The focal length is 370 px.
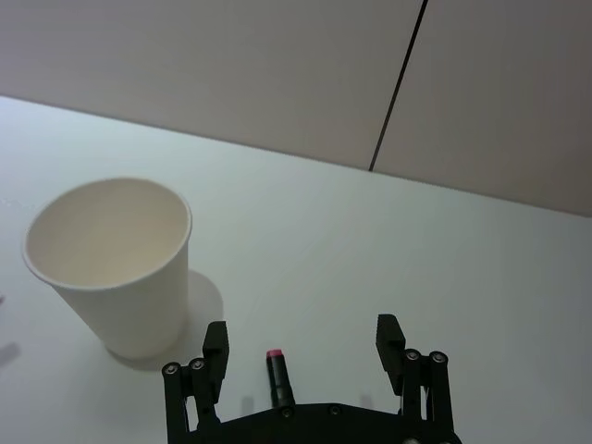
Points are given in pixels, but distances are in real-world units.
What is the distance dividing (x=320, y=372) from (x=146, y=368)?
0.135 meters

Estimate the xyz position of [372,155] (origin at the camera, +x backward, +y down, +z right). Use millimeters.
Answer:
(-454, -83, 98)

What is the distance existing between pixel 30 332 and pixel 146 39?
31.4 cm

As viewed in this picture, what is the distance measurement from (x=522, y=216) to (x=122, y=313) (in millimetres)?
436

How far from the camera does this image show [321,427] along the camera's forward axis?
106 mm

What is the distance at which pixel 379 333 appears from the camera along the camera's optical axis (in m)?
0.163

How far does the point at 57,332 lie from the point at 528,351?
403 mm

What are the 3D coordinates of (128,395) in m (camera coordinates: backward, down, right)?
(-0.265, 0.127, -0.121)

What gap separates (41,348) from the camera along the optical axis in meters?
0.281

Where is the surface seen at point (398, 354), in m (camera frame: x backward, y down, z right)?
(-0.150, 0.055, 0.043)

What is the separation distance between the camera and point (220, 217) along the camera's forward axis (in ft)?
1.273

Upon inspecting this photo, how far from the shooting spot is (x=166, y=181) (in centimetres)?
41.2

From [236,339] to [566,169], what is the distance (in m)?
0.411

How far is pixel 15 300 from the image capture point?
1.000 ft

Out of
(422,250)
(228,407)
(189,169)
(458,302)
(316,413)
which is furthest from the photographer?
(189,169)

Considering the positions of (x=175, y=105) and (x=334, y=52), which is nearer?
(x=334, y=52)

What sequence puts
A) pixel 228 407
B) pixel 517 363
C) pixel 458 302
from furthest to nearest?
pixel 458 302 → pixel 517 363 → pixel 228 407

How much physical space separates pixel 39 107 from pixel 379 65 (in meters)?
0.436

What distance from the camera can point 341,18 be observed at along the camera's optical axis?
34.9 cm

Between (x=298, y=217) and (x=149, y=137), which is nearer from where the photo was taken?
(x=298, y=217)

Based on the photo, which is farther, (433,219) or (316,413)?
(433,219)

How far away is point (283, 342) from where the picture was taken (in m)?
0.304

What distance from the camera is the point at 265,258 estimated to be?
0.360 meters
